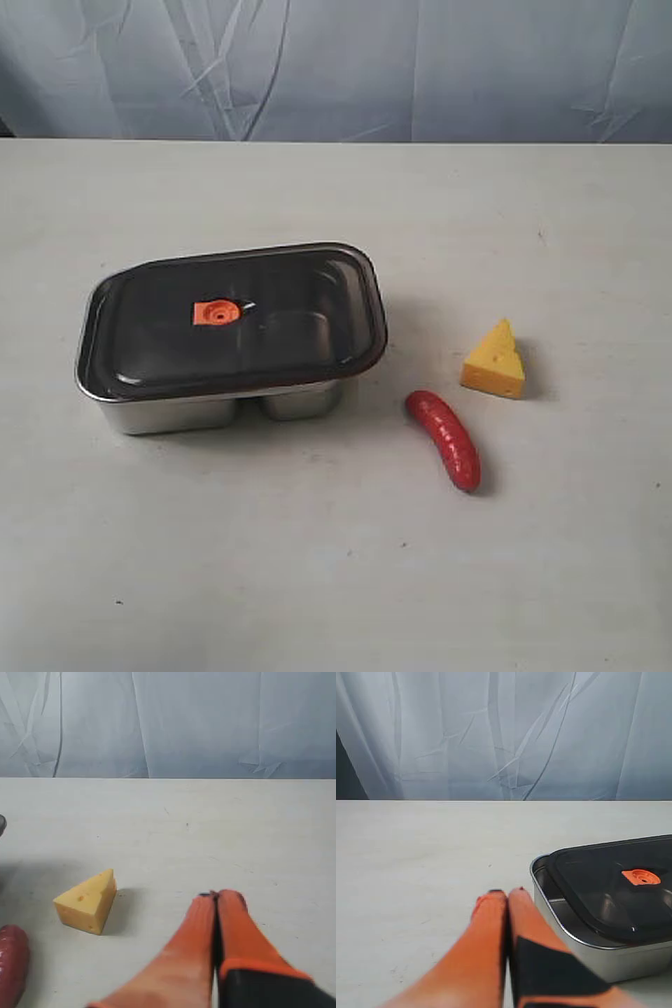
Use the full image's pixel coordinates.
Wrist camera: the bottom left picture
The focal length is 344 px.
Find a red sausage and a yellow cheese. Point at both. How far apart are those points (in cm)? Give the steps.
Red sausage: pixel (9, 966), depth ≈ 29.5 cm
Yellow cheese: pixel (85, 901), depth ≈ 35.2 cm
Offset in the image plane ≈ 6.1 cm
Depth offset = 35.2 − 29.5 = 5.7 cm
Distance = √(offset in the image plane² + depth offset²) = √(6.1² + 5.7²) = 8.3 cm
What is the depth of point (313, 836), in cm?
51.3
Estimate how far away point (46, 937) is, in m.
0.349
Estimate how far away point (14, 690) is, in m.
0.720
